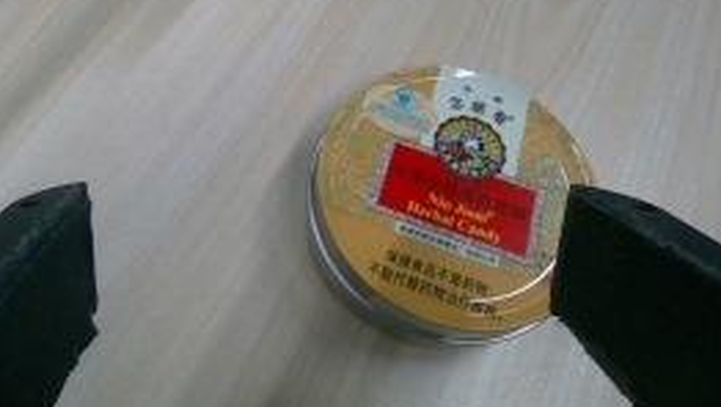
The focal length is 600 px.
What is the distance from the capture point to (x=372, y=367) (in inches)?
5.92

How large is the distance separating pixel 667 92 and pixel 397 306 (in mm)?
130

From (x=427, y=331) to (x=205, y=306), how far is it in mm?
54

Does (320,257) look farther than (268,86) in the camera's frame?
No

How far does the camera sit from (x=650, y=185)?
190 mm

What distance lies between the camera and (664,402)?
8.1cm

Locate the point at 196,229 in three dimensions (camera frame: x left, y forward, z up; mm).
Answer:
(43, 153, -7)

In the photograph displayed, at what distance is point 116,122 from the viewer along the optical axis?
0.524 ft

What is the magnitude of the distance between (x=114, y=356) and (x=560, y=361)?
0.365 feet

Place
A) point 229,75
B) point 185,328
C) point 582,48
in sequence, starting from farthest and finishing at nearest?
point 582,48, point 229,75, point 185,328

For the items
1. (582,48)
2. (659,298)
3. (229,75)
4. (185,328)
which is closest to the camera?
(659,298)

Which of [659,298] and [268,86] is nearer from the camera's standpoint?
[659,298]

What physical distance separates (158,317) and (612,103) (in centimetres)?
15.2

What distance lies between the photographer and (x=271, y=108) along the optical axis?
0.17 meters

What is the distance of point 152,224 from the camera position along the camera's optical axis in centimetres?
15.1

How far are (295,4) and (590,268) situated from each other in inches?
5.19

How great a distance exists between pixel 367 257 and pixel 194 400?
53 mm

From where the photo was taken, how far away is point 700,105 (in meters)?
0.21

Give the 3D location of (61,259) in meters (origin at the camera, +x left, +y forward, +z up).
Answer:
(0.041, 0.078, -0.008)

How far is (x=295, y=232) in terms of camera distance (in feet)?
0.52

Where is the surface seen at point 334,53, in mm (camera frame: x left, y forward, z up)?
(9, 185, 47)

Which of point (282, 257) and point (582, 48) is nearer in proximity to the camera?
point (282, 257)

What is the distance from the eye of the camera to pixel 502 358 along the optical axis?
15.9 cm
